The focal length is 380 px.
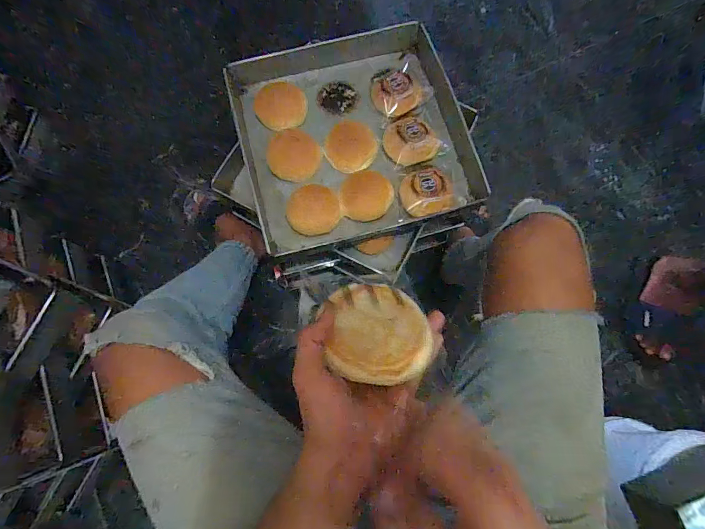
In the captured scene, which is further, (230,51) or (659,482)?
(230,51)

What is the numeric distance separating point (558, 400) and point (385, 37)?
0.747 m

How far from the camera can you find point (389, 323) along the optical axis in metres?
0.331

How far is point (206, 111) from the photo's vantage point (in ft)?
2.480

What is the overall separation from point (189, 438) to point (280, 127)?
0.573 metres

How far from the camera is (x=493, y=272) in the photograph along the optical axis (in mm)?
501

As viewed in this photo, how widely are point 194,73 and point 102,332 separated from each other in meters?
0.512

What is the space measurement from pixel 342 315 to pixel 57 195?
0.533 meters

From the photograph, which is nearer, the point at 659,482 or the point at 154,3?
the point at 659,482

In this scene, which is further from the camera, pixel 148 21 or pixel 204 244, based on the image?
pixel 204 244

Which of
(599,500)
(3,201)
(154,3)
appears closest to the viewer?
(599,500)

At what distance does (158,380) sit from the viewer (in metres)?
0.431

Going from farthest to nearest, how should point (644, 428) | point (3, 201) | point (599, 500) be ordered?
point (644, 428) → point (3, 201) → point (599, 500)

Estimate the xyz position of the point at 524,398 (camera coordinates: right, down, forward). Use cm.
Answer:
(17.7, 13.8, 39.0)

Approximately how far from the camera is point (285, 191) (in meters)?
0.740

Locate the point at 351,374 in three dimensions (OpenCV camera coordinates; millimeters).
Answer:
(-1, 86, 296)

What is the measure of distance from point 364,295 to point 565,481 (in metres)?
0.261

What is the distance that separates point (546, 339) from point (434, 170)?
0.394m

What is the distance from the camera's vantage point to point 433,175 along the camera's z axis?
0.693 m

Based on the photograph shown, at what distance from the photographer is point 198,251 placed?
80.7cm

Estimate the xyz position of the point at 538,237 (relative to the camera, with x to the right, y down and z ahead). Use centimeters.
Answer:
(22.4, -3.3, 45.6)

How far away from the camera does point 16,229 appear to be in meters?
0.543

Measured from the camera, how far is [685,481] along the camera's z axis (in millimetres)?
496
